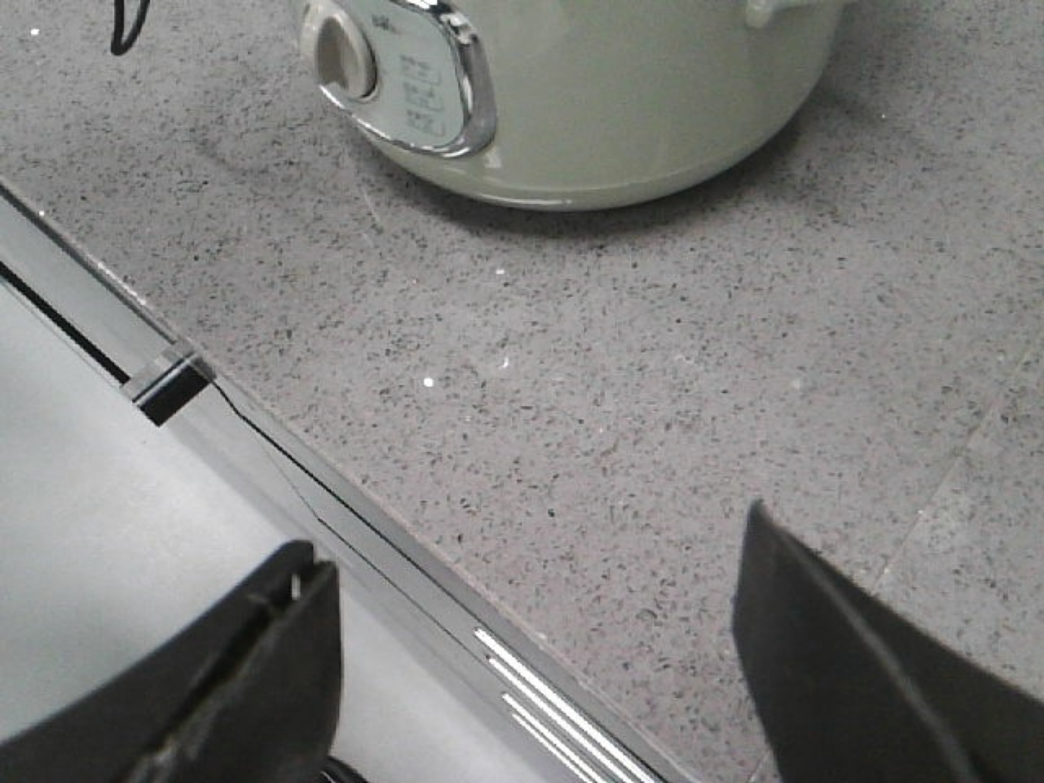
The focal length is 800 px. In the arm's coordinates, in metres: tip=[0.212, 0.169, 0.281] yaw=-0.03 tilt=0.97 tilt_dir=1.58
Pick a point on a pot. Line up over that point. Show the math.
Pot: at (620, 98)
Where the gripper would land: (569, 780)
Error right in the picture ≈ 0.031 m
Error up in the picture ≈ 0.209 m
Picture right, in the arm's axes = (cos(yaw), sin(yaw)) = (cos(-0.03), sin(-0.03)) = (1.000, -0.030)
Picture up, in the arm's axes = (-sin(yaw), cos(yaw)) = (0.030, 1.000)
Move = error right * picture right + error up * picture up = 0.031 * (1.000, -0.030) + 0.209 * (0.030, 1.000) = (0.037, 0.208) m
Goal = tip + move = (0.212, 0.169) + (0.037, 0.208) = (0.249, 0.377) m
Distance to move = sqrt(0.037^2 + 0.208^2) = 0.211 m
Lined up already (within 0.02 m)? 0.211 >= 0.02, so no
